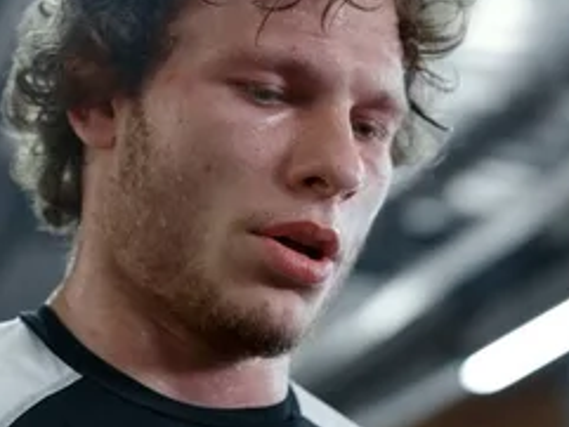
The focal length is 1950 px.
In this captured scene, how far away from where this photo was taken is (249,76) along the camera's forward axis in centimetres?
101

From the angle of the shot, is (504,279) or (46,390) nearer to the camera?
(46,390)

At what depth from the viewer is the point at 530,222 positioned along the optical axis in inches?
208

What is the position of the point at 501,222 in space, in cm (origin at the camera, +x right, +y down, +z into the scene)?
(60, 3, 540)

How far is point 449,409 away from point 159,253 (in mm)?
7279

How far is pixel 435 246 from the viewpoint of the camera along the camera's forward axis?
19.8 feet

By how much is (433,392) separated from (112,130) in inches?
231

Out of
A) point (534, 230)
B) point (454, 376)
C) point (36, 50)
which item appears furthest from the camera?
point (454, 376)

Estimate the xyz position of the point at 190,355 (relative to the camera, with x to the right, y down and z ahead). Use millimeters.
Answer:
(-51, 76, 1049)

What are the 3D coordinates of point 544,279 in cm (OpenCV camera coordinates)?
(78, 20, 584)

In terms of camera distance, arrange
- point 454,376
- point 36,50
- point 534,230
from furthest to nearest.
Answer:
point 454,376 > point 534,230 > point 36,50

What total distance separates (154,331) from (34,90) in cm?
22

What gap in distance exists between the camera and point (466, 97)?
4.99 metres

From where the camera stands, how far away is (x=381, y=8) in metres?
1.07

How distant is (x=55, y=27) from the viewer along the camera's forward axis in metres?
1.17

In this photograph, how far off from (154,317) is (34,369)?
71mm

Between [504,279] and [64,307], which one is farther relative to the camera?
[504,279]

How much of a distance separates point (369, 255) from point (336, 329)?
0.75 metres

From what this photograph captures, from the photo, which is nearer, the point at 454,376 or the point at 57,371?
the point at 57,371

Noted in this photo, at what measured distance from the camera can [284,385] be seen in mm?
1102

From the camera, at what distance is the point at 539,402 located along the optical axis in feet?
24.7

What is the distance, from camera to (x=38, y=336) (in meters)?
1.09

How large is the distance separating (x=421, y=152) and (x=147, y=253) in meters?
0.31
